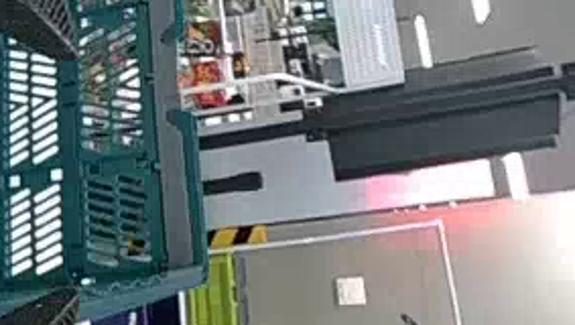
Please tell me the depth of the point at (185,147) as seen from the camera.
About 44.8 cm
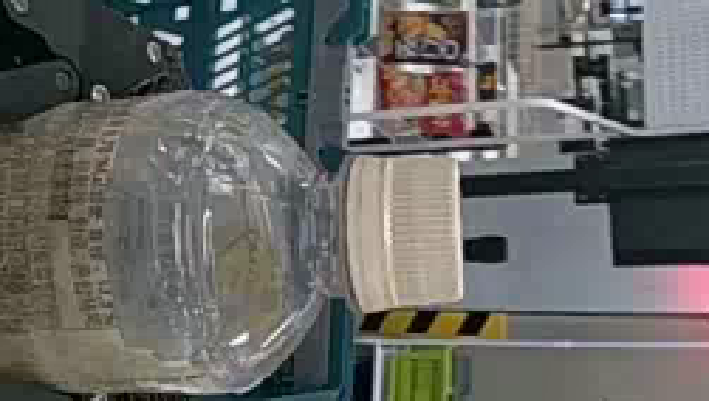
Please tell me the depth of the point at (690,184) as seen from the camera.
About 118.3 cm
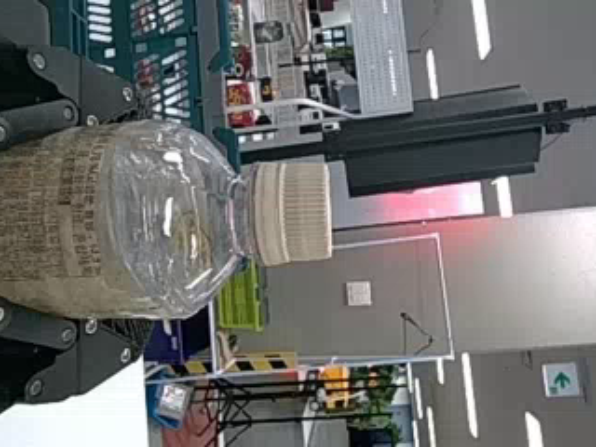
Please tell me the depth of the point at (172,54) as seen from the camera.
About 52.3 cm
